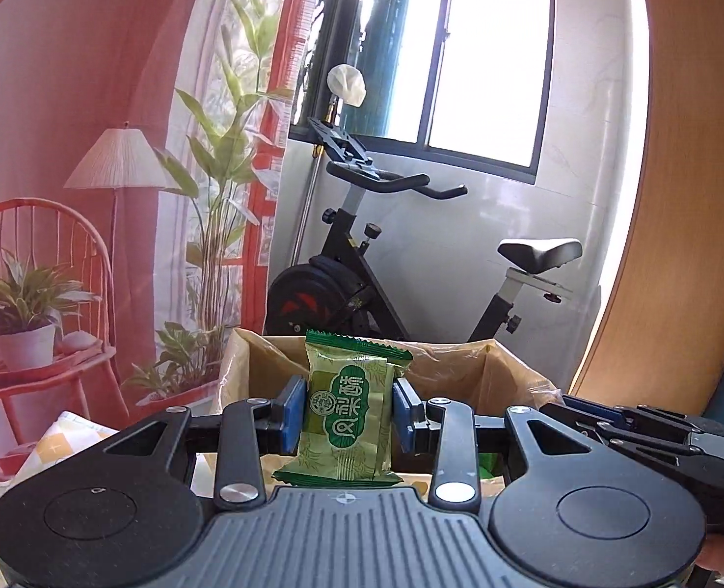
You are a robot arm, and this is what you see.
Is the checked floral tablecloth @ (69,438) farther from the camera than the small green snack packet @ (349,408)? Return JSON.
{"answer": true}
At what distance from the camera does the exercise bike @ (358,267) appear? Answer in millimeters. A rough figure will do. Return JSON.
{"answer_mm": 1199}
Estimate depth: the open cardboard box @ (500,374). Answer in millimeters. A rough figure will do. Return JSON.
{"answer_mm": 385}
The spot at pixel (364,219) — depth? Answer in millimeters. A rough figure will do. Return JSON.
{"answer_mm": 1464}
